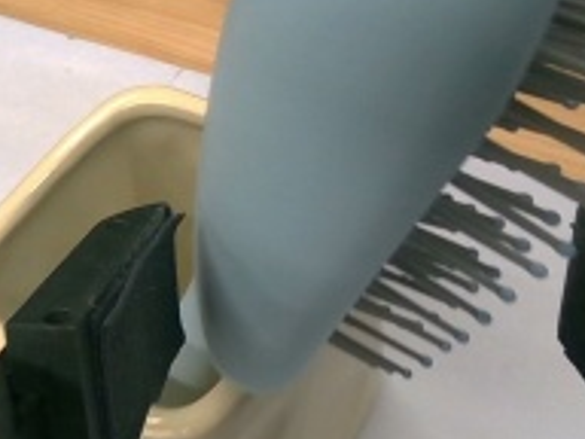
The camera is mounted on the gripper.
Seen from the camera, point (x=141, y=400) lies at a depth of 0.087 metres.
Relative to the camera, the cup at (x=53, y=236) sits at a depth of 0.176 metres.
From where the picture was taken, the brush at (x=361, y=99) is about 0.080 metres away.
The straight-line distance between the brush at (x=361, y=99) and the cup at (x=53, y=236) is 0.121 metres.
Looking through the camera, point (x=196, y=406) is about 0.127 metres away.
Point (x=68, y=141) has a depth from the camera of 0.175 metres.
